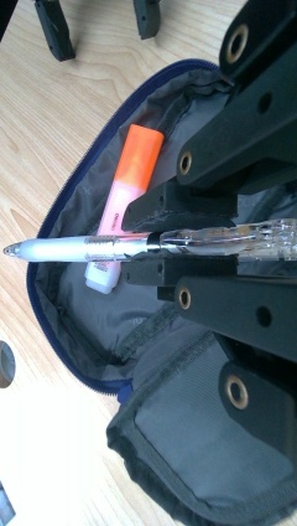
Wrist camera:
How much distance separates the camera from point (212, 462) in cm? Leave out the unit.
14.9

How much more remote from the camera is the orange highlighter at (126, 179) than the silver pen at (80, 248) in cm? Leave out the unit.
6.7

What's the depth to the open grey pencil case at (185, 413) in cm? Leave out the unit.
15.1

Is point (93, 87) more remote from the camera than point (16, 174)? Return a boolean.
false

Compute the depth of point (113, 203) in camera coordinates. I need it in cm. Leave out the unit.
18.9

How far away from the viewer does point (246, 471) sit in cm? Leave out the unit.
14.5

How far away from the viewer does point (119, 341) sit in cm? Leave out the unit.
20.4

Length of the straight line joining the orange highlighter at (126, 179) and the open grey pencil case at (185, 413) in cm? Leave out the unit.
15.1

